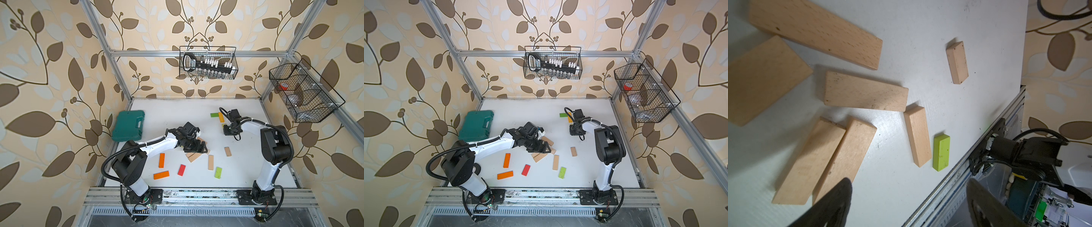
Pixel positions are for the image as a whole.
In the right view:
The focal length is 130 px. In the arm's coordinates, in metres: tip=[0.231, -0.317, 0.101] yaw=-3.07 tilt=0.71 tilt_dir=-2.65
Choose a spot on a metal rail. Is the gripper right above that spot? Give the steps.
Metal rail: pixel (962, 172)
Going straight down, the gripper lands at: (869, 145)
Gap right in the image: about 0.226 m
Gap up in the image: about -0.132 m
Image right, in the arm's axes = (cos(yaw), sin(yaw)) = (cos(-3.07), sin(-3.07)) = (-0.997, -0.072)
Image up, in the arm's axes = (-sin(yaw), cos(yaw)) = (0.072, -0.997)
Move = gap right * image right + gap up * image up = 0.226 * (-0.997, -0.072) + (-0.132) * (0.072, -0.997) = (-0.235, 0.115) m
New position = tip + move = (0.231, -0.317) + (-0.235, 0.115) = (-0.004, -0.202) m
Distance to move = sqrt((-0.235)^2 + 0.115^2) = 0.262 m
Lined up (within 0.02 m)? 0.262 >= 0.02, so no
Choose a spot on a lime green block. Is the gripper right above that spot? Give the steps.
Lime green block: pixel (941, 152)
Going straight down, the gripper lands at: (869, 145)
Gap right in the image: about 0.124 m
Gap up in the image: about -0.042 m
Image right, in the arm's axes = (cos(yaw), sin(yaw)) = (cos(-3.07), sin(-3.07)) = (-0.997, -0.072)
Image up, in the arm's axes = (-sin(yaw), cos(yaw)) = (0.072, -0.997)
Move = gap right * image right + gap up * image up = 0.124 * (-0.997, -0.072) + (-0.042) * (0.072, -0.997) = (-0.127, 0.033) m
New position = tip + move = (0.231, -0.317) + (-0.127, 0.033) = (0.104, -0.284) m
Distance to move = sqrt((-0.127)^2 + 0.033^2) = 0.131 m
Lined up (within 0.02 m)? 0.131 >= 0.02, so no
